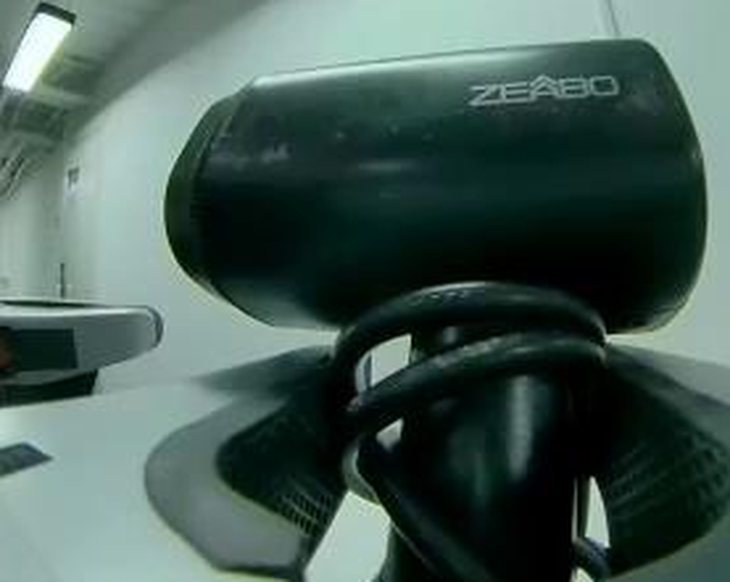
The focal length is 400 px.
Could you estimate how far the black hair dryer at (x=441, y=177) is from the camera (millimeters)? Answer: approx. 81 mm
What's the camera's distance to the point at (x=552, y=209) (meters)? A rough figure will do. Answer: approx. 0.07 m
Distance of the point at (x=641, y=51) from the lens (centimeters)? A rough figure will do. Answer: approx. 7 cm
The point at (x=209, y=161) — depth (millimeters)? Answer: approx. 102 mm
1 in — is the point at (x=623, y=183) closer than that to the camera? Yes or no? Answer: no
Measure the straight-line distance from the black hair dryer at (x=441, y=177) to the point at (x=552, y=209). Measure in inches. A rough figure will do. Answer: approx. 1 in
